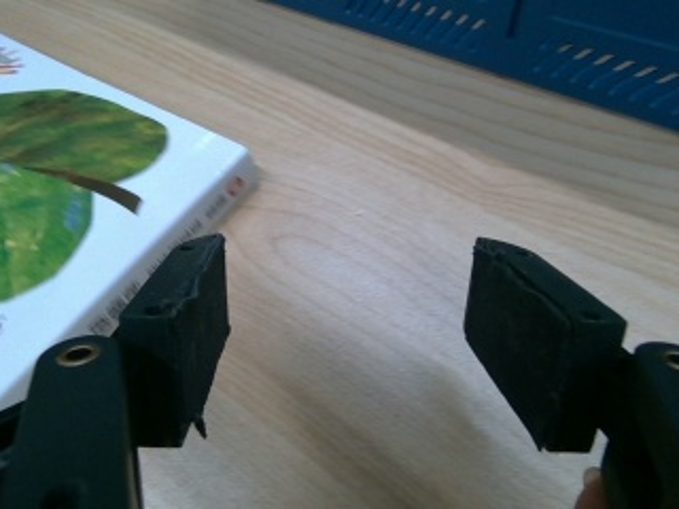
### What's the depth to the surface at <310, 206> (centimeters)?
Maybe 15.6 centimeters.

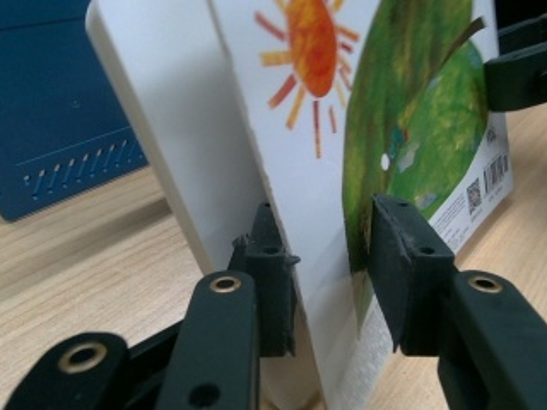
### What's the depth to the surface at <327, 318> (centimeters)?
Maybe 8.7 centimeters.

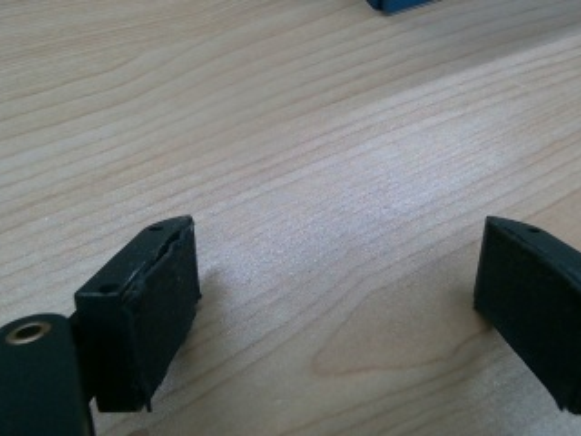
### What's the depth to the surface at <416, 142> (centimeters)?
Maybe 12.8 centimeters.

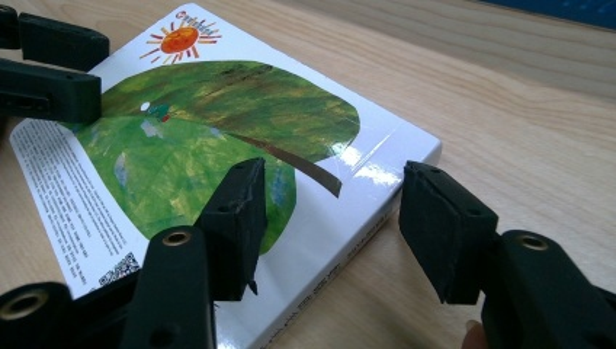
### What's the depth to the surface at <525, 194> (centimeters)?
Maybe 11.1 centimeters.

